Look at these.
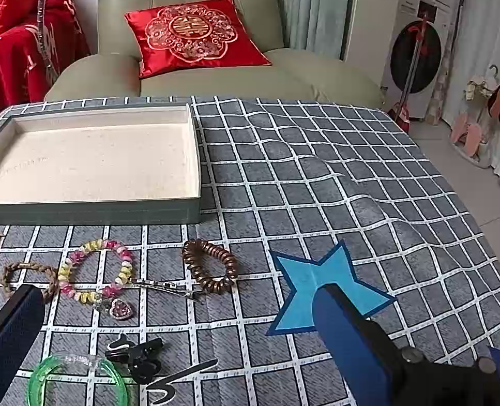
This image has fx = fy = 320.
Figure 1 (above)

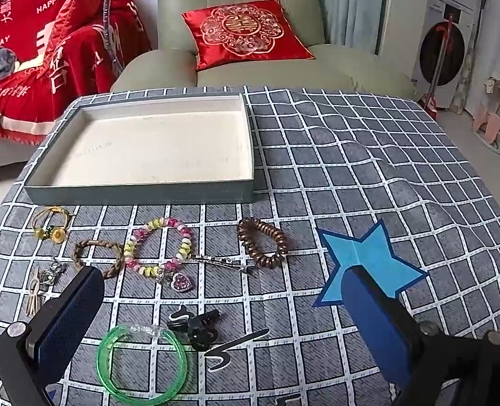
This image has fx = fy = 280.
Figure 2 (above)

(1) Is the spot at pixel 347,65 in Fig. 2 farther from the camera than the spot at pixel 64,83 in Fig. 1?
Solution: yes
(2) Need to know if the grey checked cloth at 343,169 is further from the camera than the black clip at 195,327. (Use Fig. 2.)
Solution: yes
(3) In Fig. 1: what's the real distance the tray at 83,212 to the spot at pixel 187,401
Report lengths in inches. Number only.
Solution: 7.9
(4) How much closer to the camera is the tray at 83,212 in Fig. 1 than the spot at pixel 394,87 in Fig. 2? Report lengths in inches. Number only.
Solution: 19.3
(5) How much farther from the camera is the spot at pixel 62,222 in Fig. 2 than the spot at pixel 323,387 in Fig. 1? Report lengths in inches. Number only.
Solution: 2.6
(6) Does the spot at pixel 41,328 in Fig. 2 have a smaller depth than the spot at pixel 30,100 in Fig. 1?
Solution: yes
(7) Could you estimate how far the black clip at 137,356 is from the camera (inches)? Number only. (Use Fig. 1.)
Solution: 7.7
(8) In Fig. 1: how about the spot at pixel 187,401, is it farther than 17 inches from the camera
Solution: no
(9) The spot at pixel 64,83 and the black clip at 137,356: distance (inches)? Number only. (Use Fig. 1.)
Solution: 30.5
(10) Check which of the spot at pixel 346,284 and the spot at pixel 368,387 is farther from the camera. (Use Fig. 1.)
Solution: spot at pixel 346,284
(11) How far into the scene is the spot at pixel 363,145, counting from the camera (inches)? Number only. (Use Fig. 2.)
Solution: 15.9
